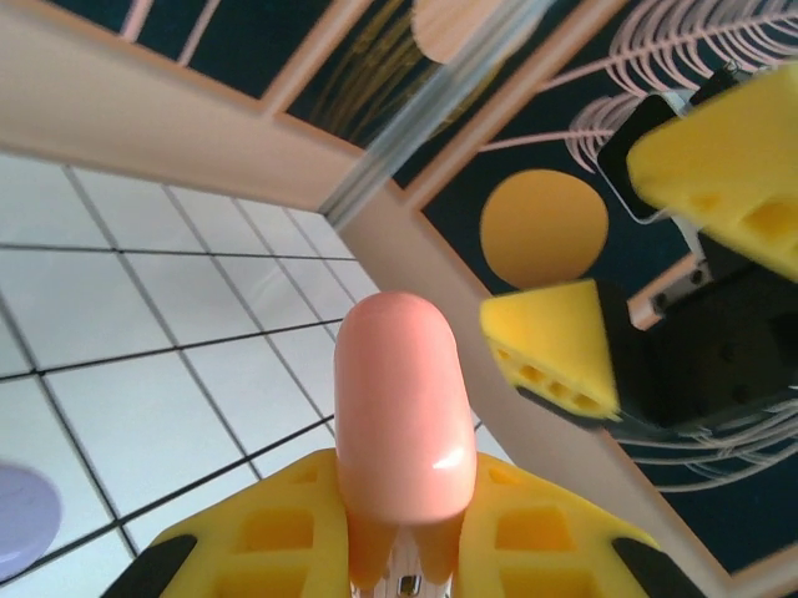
For a 10 mm opening, is the salmon case located at [402, 399] narrow enough?
Answer: no
distance from camera to the salmon case located at [402, 399]? I need it in millimeters.
Answer: approximately 69 mm
